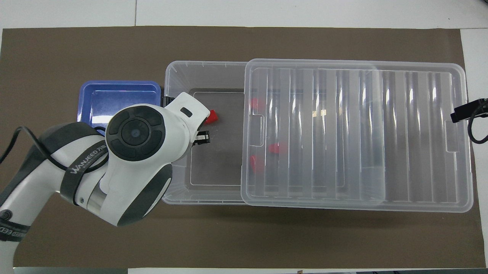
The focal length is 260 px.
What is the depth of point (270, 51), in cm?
88.8
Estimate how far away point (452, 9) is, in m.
0.912
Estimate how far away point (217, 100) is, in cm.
87.3
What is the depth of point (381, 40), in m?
0.890
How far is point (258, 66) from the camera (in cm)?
70.3
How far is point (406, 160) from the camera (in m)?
0.668
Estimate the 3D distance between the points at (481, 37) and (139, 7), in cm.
118.2
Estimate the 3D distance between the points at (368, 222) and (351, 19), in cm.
68.5
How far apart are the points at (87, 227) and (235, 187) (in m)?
0.478
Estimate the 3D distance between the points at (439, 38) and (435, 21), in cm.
6.7
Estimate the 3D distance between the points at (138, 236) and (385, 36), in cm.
104.7
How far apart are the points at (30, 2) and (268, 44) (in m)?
0.854
